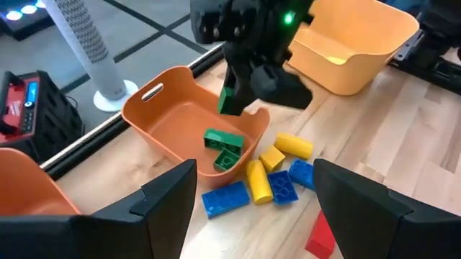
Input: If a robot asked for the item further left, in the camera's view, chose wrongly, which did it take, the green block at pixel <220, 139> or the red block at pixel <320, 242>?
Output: the red block
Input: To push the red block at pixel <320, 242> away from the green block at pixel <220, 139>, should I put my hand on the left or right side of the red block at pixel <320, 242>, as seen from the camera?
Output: left
